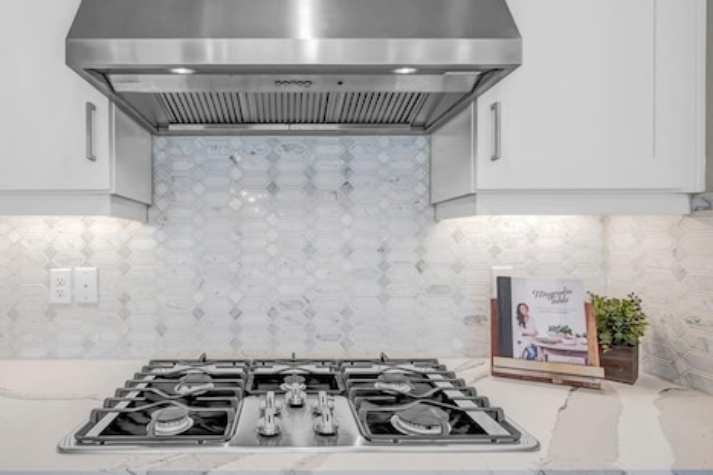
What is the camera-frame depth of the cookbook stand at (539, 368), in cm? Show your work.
Edges: (489, 343), (598, 343)
Real size parallel to the image plane ≈ 30.1 cm
Apparent size = 598 − 489 = 109 px
Focal length ≈ 500 px
Distance from the camera = focal length × real size / apparent size = 500 × 30.1 / 109 = 138.1 cm
